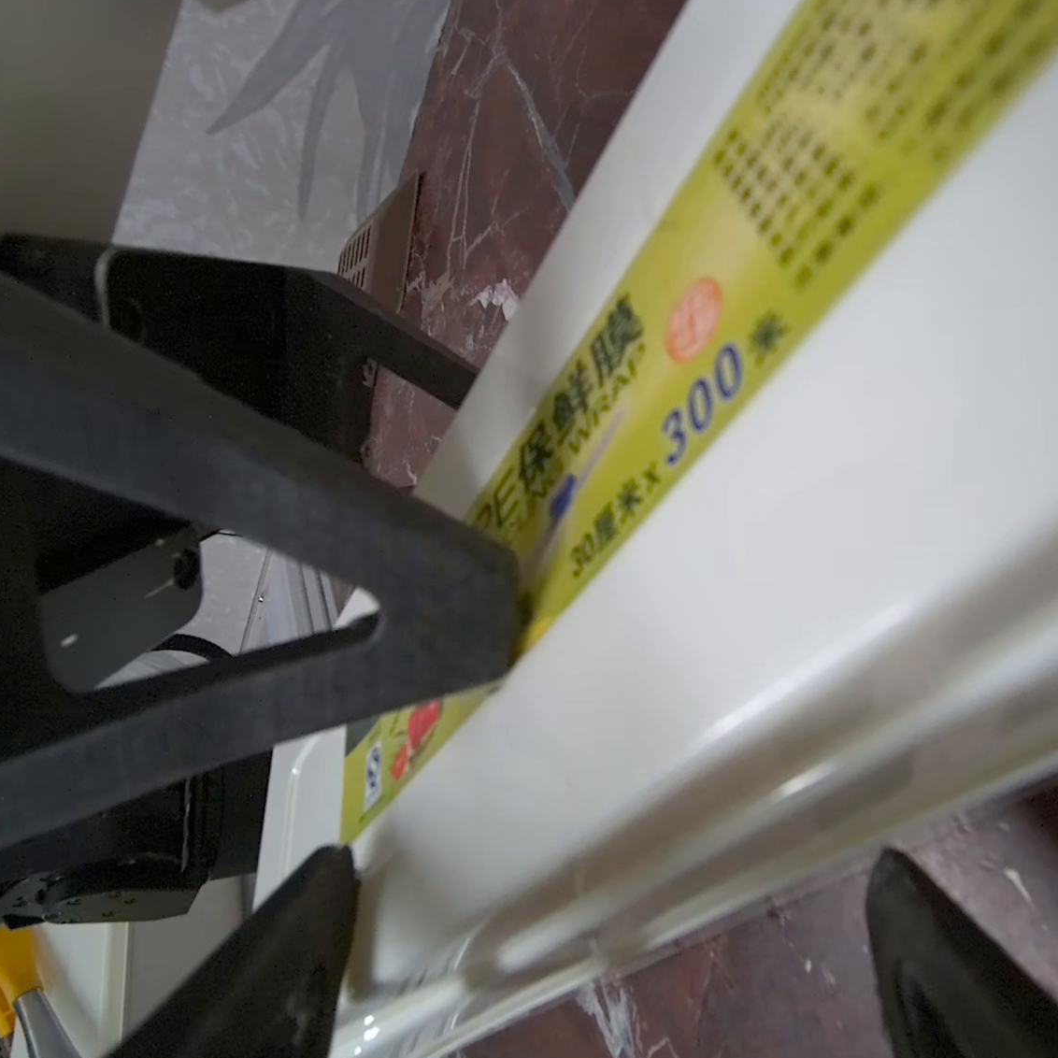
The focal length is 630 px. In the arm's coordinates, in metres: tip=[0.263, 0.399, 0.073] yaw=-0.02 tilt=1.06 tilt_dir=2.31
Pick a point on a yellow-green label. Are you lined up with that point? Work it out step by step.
Yellow-green label: pixel (920, 37)
Going straight down, the gripper lands at: (607, 874)
Offset right in the image ~ 0.064 m
Offset up in the image ~ 0.072 m
Image right, in the arm's axes = (cos(yaw), sin(yaw)) = (cos(-0.02), sin(-0.02)) = (1.000, -0.020)
Image up, in the arm's axes = (-sin(yaw), cos(yaw)) = (0.020, 1.000)
Move = offset right * image right + offset up * image up = 0.064 * (1.000, -0.020) + 0.072 * (0.020, 1.000) = (0.065, 0.071) m
Target = tip + move = (0.263, 0.399) + (0.065, 0.071) = (0.328, 0.470) m
Length of the move = sqrt(0.065**2 + 0.071**2) = 0.096 m
Lined up (within 0.02 m)? 0.096 >= 0.02, so no
